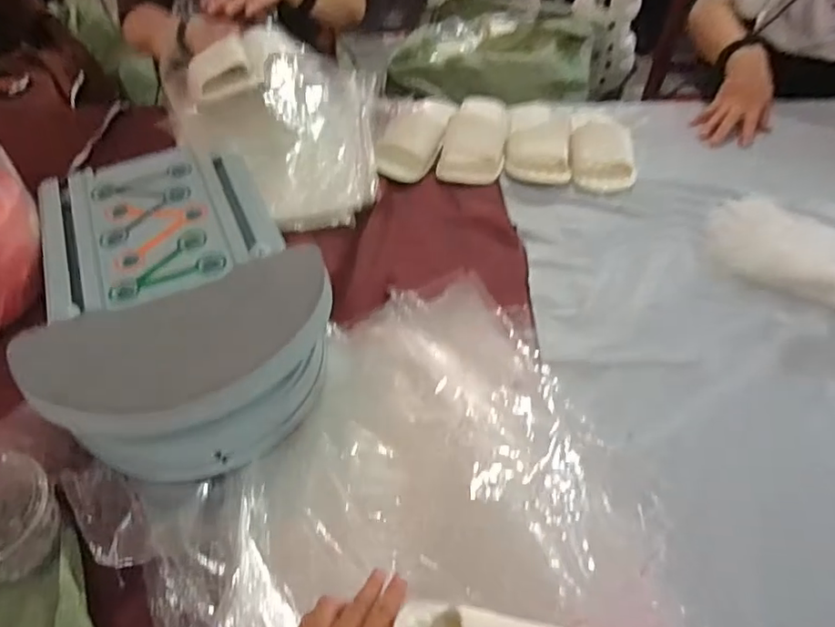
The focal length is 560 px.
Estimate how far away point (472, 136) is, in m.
0.86
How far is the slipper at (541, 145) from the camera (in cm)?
86.8
